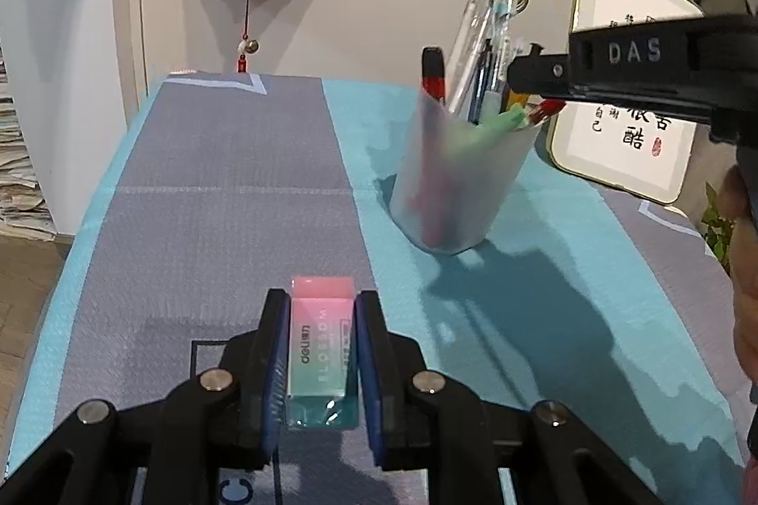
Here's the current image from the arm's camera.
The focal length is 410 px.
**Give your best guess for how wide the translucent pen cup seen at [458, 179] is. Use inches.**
roughly 3 inches

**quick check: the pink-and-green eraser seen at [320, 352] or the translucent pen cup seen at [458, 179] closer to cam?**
The pink-and-green eraser, by the look of it.

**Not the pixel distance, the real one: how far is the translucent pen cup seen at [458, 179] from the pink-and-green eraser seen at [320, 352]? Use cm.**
About 14 centimetres.

